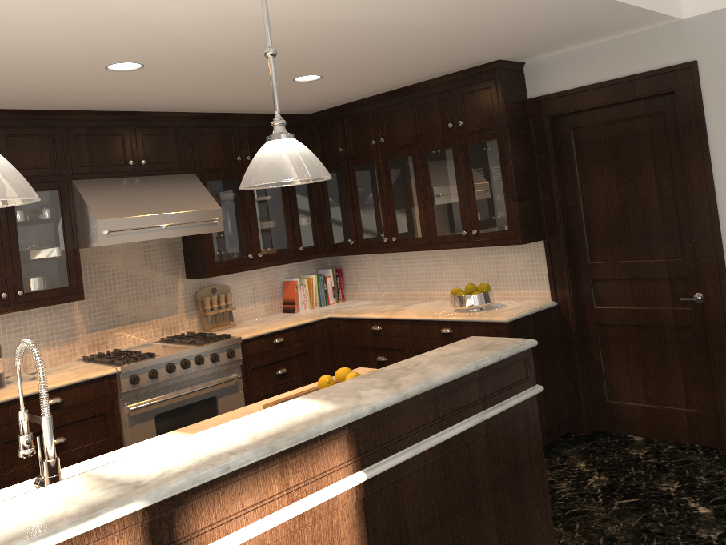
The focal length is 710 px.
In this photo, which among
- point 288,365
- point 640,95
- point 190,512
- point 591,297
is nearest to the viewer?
point 190,512

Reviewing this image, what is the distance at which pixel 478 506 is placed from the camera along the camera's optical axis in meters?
2.63

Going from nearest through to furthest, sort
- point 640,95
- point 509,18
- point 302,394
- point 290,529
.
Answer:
1. point 290,529
2. point 302,394
3. point 509,18
4. point 640,95

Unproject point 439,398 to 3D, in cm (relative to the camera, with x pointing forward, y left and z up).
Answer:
(250, -26, -43)

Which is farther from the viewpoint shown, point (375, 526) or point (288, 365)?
point (288, 365)

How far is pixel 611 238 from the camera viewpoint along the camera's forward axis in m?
4.72

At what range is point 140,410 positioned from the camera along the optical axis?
15.1ft

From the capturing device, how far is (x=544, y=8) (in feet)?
11.3

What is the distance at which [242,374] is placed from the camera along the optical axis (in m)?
5.16

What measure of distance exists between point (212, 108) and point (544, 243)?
261 cm

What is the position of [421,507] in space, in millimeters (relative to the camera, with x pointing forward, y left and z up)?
(2412, -191, -762)

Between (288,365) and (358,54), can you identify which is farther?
(288,365)

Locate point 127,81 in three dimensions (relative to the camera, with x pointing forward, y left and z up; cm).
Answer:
(394, 135, 109)

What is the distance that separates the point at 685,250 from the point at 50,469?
3.77 m

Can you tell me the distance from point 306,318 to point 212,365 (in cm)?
98

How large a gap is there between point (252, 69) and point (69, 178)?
1.52m

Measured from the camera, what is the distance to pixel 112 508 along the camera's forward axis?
1.65 meters

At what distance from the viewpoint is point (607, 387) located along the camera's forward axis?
492cm

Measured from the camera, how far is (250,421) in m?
2.20

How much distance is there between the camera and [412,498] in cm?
238

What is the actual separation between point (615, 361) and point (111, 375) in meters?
3.28

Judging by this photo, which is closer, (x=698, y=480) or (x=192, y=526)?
(x=192, y=526)

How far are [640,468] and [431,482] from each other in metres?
2.35
